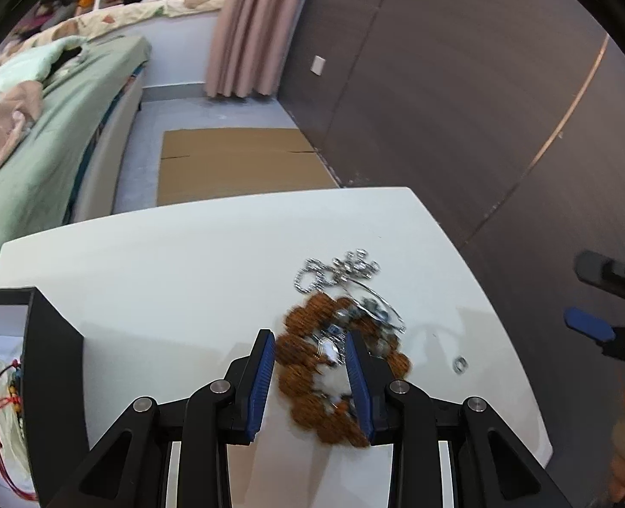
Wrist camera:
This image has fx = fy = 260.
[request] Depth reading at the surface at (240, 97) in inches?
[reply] 54.6 inches
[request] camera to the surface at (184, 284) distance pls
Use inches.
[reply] 6.1 inches
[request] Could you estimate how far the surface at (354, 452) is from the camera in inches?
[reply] 4.7 inches
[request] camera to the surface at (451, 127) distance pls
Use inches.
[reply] 22.1 inches
